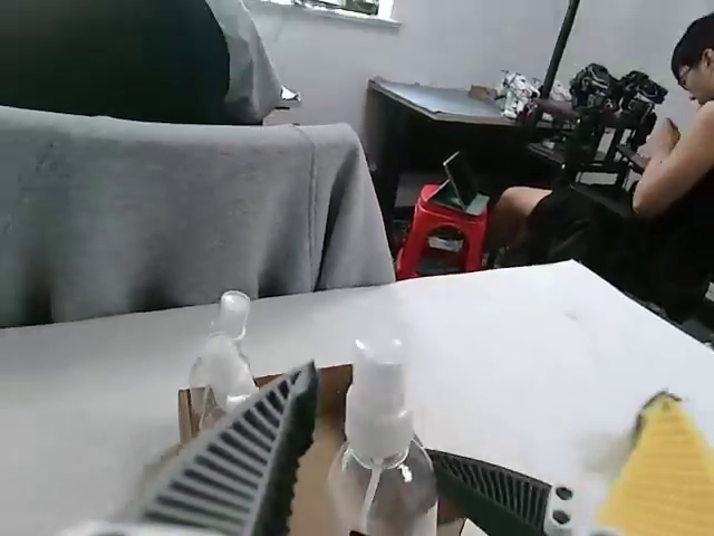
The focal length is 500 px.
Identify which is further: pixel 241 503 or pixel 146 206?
pixel 146 206

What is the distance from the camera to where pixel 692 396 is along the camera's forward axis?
1.579 feet

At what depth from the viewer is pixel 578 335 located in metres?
0.550

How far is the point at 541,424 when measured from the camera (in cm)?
43.7

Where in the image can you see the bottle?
(380, 447)

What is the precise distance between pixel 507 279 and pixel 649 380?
0.196m

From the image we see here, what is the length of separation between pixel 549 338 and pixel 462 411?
16.2 cm

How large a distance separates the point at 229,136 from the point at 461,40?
2183mm

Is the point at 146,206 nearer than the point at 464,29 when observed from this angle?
Yes

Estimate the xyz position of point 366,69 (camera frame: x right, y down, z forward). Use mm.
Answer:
(34, -895, 2259)

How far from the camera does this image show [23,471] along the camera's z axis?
0.346 m

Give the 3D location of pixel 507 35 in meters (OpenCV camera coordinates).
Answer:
(0.706, -1.119, 2.412)

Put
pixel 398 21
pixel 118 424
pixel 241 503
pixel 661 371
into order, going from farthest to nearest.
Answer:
pixel 398 21, pixel 661 371, pixel 118 424, pixel 241 503

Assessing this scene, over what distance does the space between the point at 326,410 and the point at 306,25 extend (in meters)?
2.024

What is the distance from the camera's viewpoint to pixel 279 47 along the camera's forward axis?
2.090 meters

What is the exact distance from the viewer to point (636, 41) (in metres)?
2.320

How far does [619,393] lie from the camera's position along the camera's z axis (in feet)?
1.566

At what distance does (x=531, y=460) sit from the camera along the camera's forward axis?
1.324 feet
